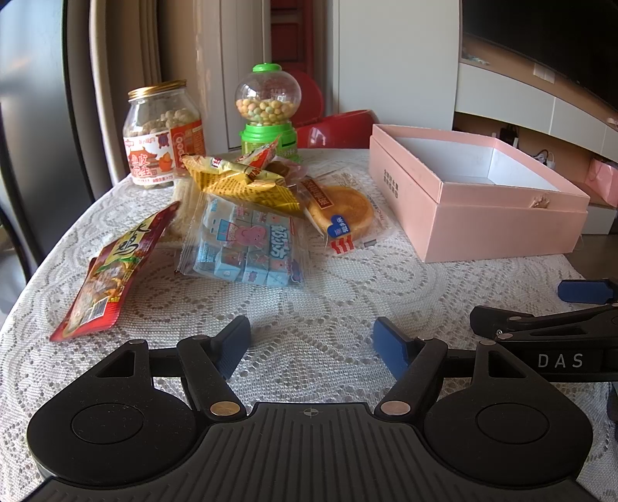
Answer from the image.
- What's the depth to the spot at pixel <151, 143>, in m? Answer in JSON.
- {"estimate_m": 0.308}
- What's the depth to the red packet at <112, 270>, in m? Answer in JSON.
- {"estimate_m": 0.154}
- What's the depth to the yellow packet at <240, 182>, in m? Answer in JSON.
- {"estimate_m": 0.201}
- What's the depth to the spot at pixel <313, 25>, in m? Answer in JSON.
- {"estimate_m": 0.883}
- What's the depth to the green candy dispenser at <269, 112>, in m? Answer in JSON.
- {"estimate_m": 0.318}
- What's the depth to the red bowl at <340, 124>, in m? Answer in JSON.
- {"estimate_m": 0.611}
